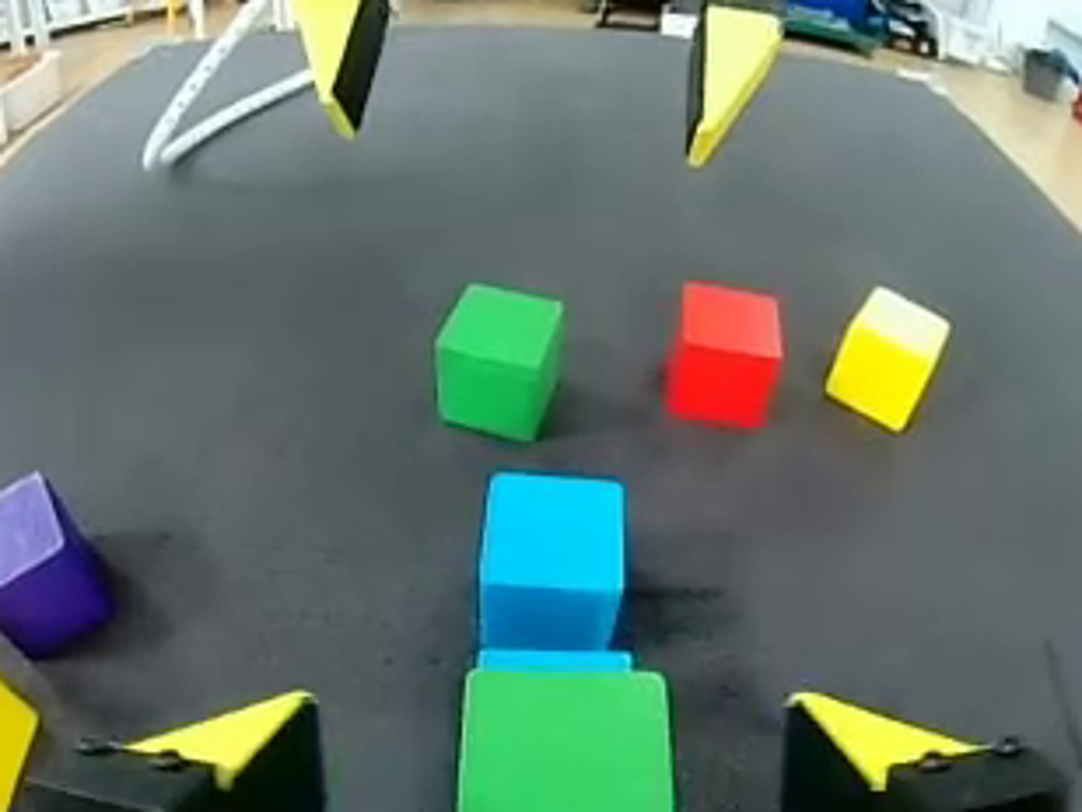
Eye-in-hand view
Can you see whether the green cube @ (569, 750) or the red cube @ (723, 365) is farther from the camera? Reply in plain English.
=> The red cube, I'd say.
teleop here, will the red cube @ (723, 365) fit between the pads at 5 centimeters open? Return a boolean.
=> true
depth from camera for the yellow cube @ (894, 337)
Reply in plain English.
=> I'd say 22 centimeters.
